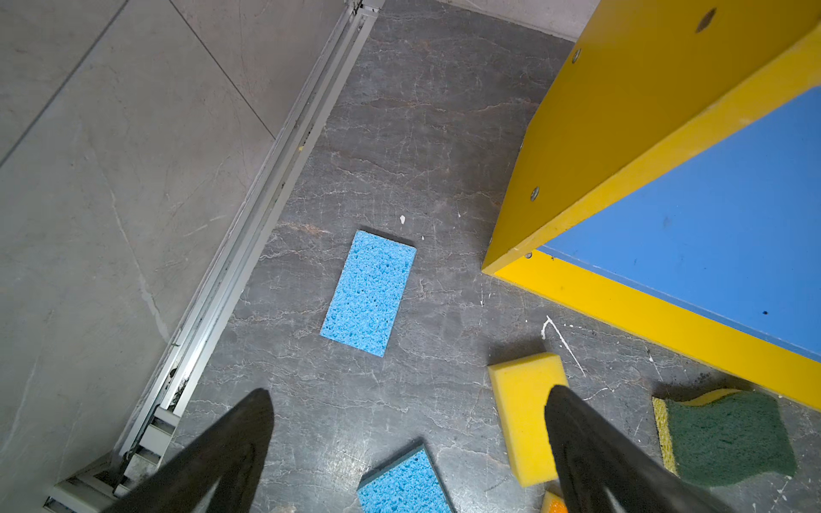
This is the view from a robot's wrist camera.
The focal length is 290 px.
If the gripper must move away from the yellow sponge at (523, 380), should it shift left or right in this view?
left
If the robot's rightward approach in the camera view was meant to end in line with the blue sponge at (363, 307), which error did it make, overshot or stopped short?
overshot
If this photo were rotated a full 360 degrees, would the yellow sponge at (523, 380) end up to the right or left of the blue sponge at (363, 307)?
right
